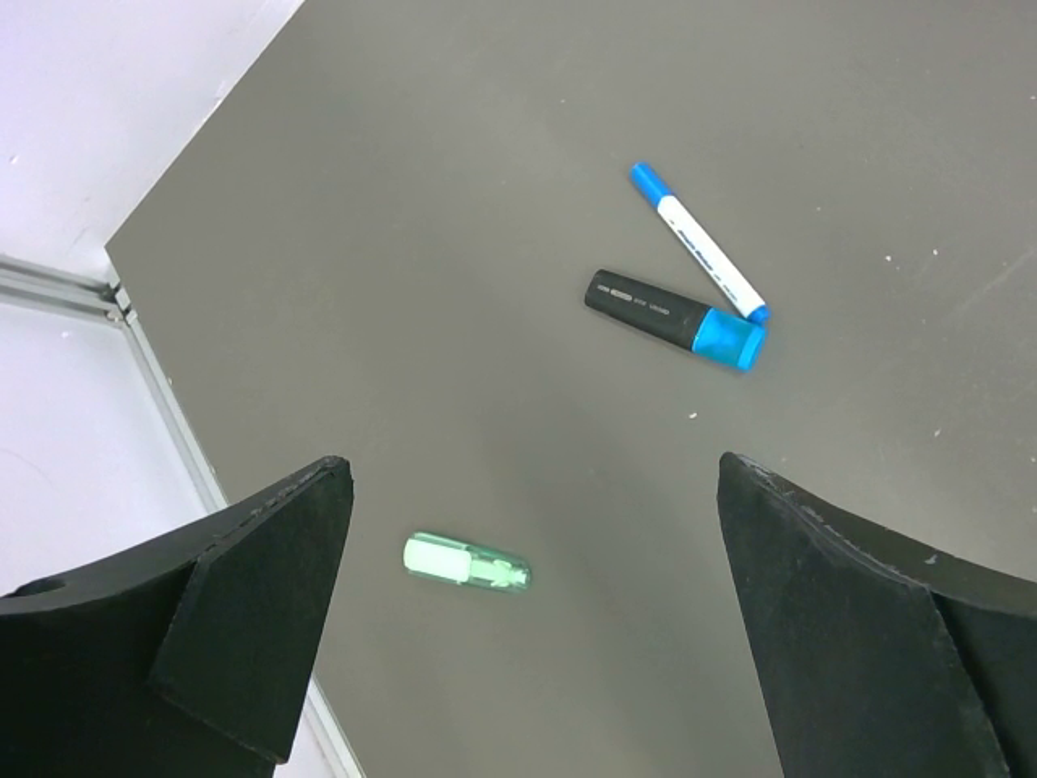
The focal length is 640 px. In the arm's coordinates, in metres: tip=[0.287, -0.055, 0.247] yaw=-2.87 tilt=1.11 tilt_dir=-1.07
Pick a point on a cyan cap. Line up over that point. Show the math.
Cyan cap: at (729, 339)
Spot straight below the gripper: (706, 493)
Error right in the image: about 0.021 m
Error up in the image: about 0.081 m
Image right, in the arm's axes = (cos(yaw), sin(yaw)) = (cos(-2.87), sin(-2.87)) = (-0.963, -0.268)
Image up, in the arm's axes = (-sin(yaw), cos(yaw)) = (0.268, -0.963)
Move = error right * image right + error up * image up = 0.021 * (-0.963, -0.268) + 0.081 * (0.268, -0.963) = (0.001, -0.084) m
Target = tip + move = (0.287, -0.055) + (0.001, -0.084) = (0.288, -0.139) m
Distance to move = sqrt(0.001^2 + (-0.084)^2) = 0.084 m
Lined up to begin with (within 0.02 m)? 0.084 >= 0.02, so no
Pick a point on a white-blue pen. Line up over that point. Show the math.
White-blue pen: at (697, 242)
Spot straight below the gripper: (706, 493)
Error right in the image: about 0.005 m
Error up in the image: about 0.142 m
Image right, in the arm's axes = (cos(yaw), sin(yaw)) = (cos(-2.87), sin(-2.87)) = (-0.963, -0.268)
Image up, in the arm's axes = (-sin(yaw), cos(yaw)) = (0.268, -0.963)
Move = error right * image right + error up * image up = 0.005 * (-0.963, -0.268) + 0.142 * (0.268, -0.963) = (0.033, -0.138) m
Target = tip + move = (0.287, -0.055) + (0.033, -0.138) = (0.320, -0.193) m
Distance to move = sqrt(0.033^2 + (-0.138)^2) = 0.142 m
Lined up to begin with (within 0.02 m)? 0.142 >= 0.02, so no
